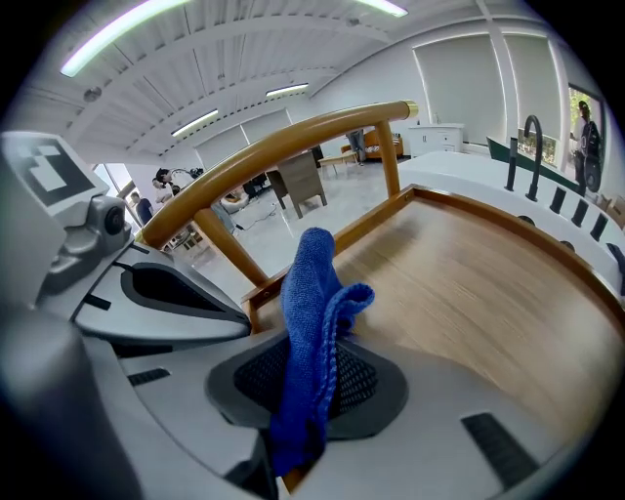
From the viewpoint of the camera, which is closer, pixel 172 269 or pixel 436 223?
pixel 172 269

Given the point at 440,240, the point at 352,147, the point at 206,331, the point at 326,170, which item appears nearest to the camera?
the point at 206,331

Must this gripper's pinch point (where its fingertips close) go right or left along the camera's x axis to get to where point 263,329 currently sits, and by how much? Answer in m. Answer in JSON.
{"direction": "left", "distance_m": 0.040}

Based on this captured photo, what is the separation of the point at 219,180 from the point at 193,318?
10.9cm

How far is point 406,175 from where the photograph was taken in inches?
24.79

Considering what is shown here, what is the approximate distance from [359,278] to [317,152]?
589.2 cm

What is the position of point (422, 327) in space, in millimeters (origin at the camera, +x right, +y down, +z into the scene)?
(82, 50, 86)

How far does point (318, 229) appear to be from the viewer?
12.0 cm

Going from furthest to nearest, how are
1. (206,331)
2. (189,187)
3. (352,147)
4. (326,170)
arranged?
(326,170) > (352,147) > (189,187) > (206,331)

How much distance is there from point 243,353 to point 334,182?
10.881ft

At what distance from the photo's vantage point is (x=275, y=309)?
0.507ft

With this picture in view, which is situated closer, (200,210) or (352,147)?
(200,210)

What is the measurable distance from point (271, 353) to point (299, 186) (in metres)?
1.897

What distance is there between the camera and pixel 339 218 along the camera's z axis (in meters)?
1.679

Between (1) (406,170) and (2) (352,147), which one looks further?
(2) (352,147)

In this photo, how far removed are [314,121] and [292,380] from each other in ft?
0.709

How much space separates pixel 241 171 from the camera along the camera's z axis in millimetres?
111

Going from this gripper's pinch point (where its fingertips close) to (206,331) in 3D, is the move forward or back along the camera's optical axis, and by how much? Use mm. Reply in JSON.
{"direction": "back", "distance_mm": 35}

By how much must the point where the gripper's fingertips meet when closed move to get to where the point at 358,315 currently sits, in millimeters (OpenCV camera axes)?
(48, -6, 8)

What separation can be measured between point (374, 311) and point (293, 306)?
0.217ft

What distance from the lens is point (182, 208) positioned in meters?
0.101

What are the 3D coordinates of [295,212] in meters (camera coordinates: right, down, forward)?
(-0.212, -0.732, 2.268)

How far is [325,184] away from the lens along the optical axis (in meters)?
2.970

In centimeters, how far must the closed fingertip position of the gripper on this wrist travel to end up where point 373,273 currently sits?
8.5

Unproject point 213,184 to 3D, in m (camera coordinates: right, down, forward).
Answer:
(-0.081, -0.064, 0.106)

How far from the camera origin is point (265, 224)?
93.01 inches

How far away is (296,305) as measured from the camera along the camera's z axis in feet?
0.323
